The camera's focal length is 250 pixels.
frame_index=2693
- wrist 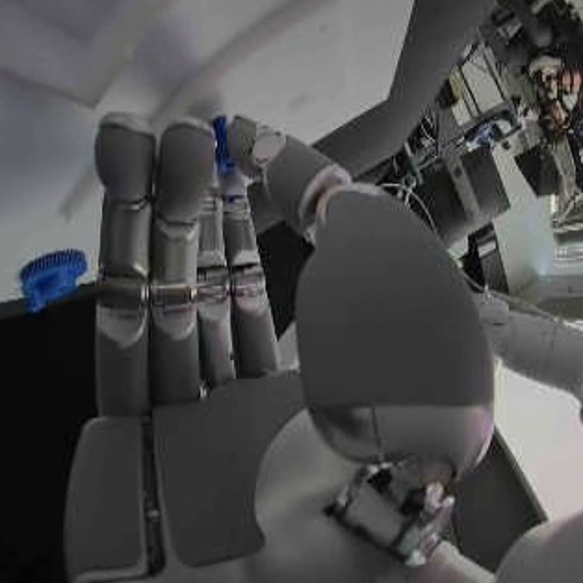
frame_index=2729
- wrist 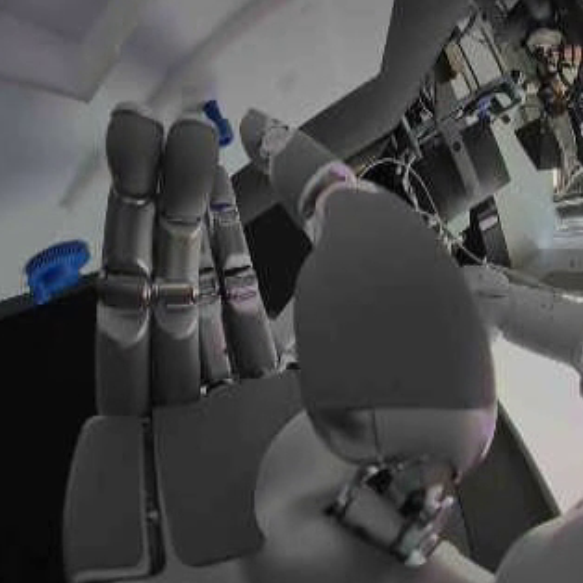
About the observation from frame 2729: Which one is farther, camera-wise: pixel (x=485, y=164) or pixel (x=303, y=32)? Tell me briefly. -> Pixel (x=485, y=164) is deeper.
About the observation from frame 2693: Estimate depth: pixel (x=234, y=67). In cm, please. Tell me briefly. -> About 8.2 cm from the camera.
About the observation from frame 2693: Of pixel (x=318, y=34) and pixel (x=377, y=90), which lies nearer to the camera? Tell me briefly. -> Pixel (x=318, y=34) is nearer the lens.
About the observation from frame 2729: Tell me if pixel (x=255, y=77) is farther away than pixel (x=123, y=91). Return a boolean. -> True
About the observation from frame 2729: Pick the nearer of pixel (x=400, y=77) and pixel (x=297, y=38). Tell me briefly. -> Pixel (x=297, y=38).
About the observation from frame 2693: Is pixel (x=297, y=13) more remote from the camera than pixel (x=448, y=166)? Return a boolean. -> False
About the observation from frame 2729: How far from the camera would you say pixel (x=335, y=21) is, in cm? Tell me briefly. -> Maybe 10.0 cm.
